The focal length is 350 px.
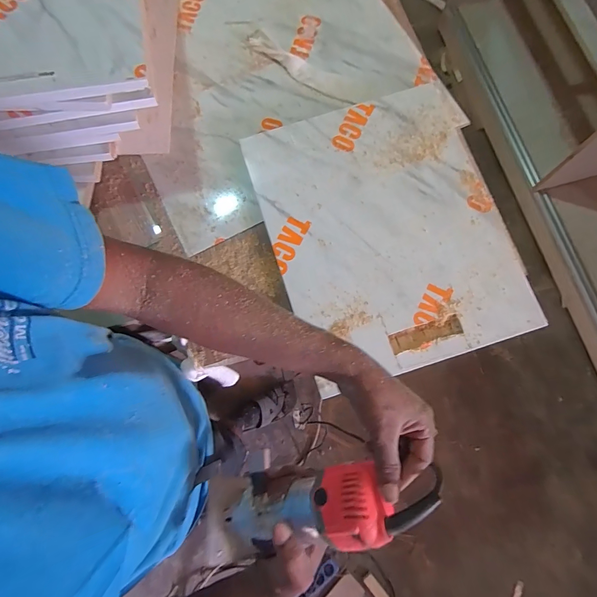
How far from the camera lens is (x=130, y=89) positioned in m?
0.56

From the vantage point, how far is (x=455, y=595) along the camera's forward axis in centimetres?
121.3

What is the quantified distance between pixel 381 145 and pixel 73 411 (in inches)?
25.34

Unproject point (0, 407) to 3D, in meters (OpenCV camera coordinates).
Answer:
(-0.173, 0.063, 0.205)

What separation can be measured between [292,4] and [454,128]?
0.46 meters

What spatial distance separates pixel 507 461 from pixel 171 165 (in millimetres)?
1532

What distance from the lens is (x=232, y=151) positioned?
27.75 inches

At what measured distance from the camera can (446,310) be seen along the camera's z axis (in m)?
0.60

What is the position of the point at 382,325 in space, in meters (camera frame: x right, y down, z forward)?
(0.142, 0.045, 0.599)

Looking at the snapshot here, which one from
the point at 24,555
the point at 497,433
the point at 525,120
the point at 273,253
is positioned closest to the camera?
the point at 24,555

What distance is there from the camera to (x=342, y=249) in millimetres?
633

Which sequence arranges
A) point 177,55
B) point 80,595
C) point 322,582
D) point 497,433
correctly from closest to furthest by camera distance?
1. point 80,595
2. point 177,55
3. point 322,582
4. point 497,433

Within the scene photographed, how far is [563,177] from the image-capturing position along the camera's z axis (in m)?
1.39

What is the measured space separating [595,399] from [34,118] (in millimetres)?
1880

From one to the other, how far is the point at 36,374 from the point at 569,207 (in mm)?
1897

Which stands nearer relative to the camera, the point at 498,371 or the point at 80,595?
the point at 80,595

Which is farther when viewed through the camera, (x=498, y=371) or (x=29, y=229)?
(x=498, y=371)

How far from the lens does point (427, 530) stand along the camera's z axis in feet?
4.31

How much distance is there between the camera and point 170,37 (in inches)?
31.17

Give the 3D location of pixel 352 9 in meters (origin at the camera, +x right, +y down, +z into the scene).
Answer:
(0.121, -0.647, 0.792)

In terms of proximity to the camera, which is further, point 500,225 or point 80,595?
point 500,225

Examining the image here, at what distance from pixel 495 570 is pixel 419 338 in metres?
1.18

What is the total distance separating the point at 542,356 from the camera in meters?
1.41
